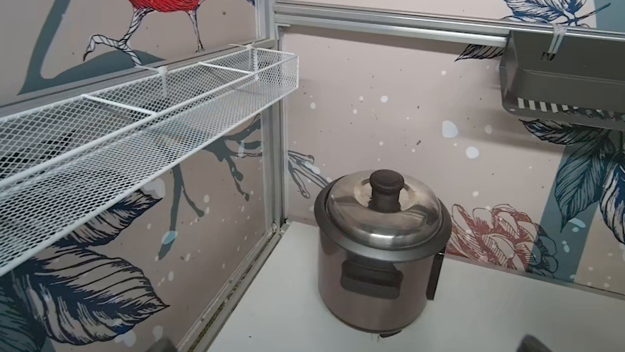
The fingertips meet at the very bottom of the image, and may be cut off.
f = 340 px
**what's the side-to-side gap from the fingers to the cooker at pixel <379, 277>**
0.048 m right, roughly.

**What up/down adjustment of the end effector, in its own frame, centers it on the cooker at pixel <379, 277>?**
Move 0.243 m down.

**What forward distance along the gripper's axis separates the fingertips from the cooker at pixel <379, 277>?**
The cooker at pixel <379, 277>: 0.270 m.

